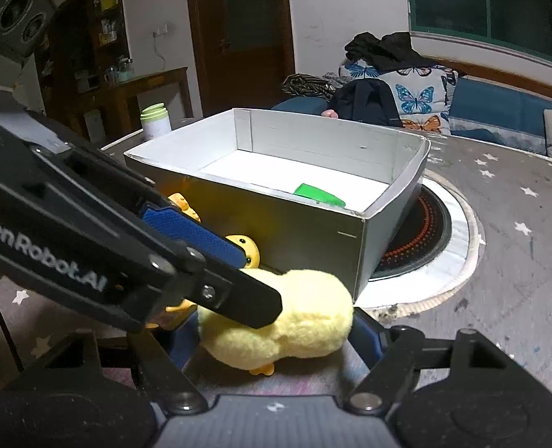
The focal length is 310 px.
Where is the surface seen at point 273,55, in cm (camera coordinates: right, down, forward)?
(-2.2, -133.6, 216.7)

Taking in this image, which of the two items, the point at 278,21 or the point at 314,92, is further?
the point at 278,21

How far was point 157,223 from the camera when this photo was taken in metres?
0.138

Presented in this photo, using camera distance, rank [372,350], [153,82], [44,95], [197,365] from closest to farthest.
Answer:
[372,350]
[197,365]
[153,82]
[44,95]

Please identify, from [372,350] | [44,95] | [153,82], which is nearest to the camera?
[372,350]

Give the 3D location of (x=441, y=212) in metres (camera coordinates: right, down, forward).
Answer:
(0.182, -0.015, 0.302)

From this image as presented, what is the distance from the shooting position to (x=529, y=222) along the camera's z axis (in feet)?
0.856

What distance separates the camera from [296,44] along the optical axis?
6.247ft

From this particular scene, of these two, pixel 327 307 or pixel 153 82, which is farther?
pixel 153 82

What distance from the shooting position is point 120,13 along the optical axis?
7.351 ft

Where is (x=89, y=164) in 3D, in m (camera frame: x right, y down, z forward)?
(-0.083, -0.027, 0.117)

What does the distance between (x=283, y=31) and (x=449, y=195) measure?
6.738 feet

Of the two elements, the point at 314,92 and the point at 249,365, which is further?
the point at 314,92

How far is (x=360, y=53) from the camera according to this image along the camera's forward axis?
5.133 ft

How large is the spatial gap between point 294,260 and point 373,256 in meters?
0.058

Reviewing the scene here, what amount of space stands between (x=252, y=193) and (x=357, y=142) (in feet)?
0.638

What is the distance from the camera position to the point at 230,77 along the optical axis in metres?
2.412

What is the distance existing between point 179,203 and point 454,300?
226mm

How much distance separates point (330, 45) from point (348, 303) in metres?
2.115

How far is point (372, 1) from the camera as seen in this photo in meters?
1.520

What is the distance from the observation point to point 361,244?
182mm

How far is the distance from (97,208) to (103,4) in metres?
3.694

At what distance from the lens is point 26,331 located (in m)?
0.192
